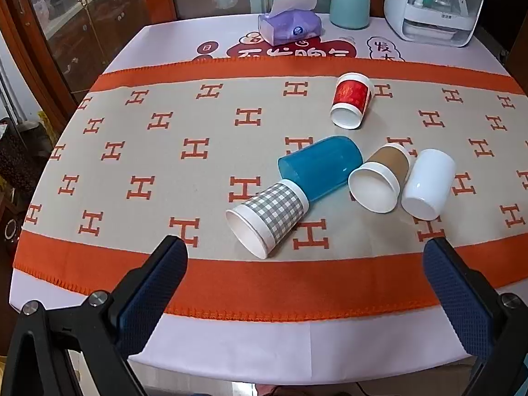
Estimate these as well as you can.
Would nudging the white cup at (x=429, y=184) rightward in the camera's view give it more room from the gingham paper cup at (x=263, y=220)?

Yes.

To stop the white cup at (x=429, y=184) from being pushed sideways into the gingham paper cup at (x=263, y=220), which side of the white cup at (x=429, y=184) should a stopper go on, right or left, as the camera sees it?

Left.

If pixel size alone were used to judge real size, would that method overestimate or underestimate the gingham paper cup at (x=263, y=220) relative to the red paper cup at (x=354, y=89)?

Overestimate.

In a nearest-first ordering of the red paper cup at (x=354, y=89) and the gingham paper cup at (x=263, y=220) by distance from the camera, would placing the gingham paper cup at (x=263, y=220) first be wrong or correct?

Correct.

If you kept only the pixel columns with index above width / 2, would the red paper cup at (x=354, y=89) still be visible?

Yes.

